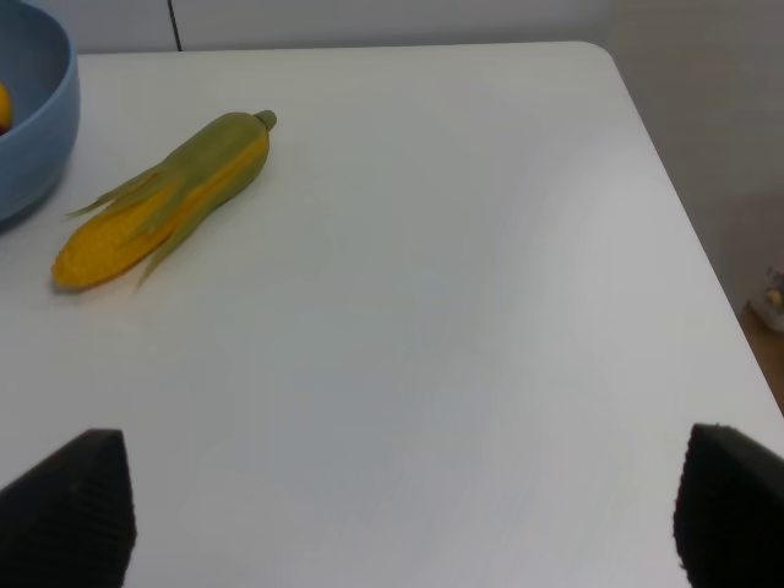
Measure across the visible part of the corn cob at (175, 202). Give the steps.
Actual span: about 16.9 cm
Endpoints: (56, 280), (268, 142)
Span in the image = sqrt((268 - 56)^2 + (280 - 142)^2) = 253 px
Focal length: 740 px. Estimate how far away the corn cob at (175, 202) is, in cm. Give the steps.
Depth = focal length * actual span / span in the image = 740 * 16.9 / 253 = 49.4 cm
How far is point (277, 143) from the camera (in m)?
0.58
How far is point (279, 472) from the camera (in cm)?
40.6
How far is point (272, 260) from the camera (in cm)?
50.5
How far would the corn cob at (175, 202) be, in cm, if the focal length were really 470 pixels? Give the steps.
Depth = focal length * actual span / span in the image = 470 * 16.9 / 253 = 31.4 cm
